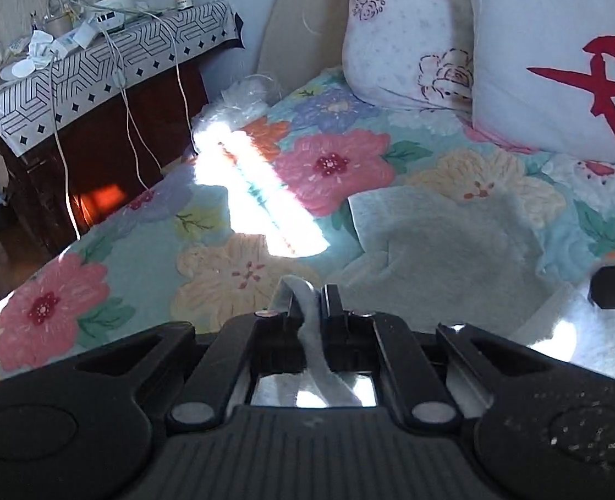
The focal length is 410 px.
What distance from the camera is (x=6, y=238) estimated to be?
5.619 ft

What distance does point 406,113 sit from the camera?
0.536 metres

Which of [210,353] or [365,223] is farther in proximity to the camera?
[365,223]

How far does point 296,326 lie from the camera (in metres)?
0.109

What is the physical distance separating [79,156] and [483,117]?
0.854 meters

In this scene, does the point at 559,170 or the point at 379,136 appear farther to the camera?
the point at 379,136

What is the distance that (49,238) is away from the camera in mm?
1404

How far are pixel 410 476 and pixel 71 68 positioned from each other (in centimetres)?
97.2

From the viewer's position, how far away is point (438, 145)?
0.467m

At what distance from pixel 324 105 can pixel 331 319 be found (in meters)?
0.546

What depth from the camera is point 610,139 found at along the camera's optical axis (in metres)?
0.360

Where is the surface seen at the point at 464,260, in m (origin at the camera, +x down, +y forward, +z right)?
(0.012, 0.356, 0.142)

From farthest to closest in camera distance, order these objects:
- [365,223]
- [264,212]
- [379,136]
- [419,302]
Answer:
[379,136] > [264,212] > [365,223] > [419,302]

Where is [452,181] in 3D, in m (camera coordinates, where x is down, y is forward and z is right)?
(-0.070, 0.413, 0.154)

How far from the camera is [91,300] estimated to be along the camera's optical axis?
14.87 inches

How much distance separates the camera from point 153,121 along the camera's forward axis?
37.89 inches

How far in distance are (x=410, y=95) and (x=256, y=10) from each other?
2.024ft

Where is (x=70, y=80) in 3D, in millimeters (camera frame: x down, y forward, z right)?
(-360, 747, -532)

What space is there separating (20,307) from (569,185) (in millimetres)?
614

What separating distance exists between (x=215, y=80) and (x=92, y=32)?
0.455m

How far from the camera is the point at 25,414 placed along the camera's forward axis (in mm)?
56

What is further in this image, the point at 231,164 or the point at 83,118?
the point at 83,118

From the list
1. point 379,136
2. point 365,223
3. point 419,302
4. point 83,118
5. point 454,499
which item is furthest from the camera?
point 83,118
